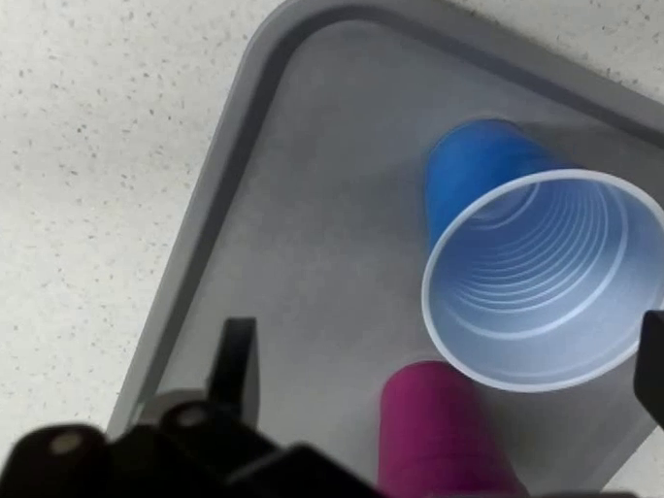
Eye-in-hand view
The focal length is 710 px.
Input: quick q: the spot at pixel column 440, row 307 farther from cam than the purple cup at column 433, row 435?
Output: no
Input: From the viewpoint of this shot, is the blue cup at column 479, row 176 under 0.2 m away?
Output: no
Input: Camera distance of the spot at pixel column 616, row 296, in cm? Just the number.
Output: 29.2
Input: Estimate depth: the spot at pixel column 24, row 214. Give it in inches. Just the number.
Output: 14.8
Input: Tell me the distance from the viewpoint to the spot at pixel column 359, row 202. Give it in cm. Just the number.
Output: 37.3
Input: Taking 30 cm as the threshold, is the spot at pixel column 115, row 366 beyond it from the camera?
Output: yes
